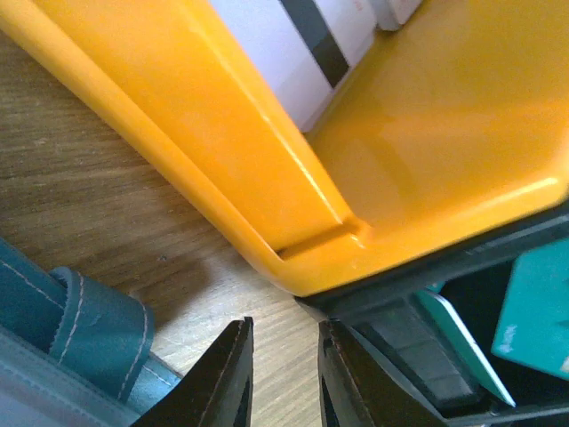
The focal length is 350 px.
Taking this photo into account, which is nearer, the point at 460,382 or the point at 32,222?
the point at 32,222

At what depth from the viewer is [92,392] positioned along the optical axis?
7.8 cm

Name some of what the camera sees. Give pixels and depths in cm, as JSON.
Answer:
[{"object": "teal-blue folding card holder", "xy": [89, 334], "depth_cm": 7.7}]

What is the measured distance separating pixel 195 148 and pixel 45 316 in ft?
0.169

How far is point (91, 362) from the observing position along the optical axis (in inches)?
3.09

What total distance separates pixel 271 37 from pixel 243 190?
58 mm

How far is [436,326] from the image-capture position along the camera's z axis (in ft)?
0.347

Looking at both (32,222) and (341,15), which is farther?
(341,15)

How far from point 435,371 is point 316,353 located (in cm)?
4.6

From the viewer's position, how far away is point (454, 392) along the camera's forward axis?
134mm

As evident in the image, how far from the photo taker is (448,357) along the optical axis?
11.7 centimetres

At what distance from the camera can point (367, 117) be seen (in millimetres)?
104

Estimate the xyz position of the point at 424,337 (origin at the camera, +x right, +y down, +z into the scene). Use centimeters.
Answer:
(4.4, 3.7, 10.8)

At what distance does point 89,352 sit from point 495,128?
0.339 ft

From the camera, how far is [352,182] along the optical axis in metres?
0.089

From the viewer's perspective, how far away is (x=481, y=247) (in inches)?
2.94

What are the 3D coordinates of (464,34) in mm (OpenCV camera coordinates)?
(56, -56, 106)
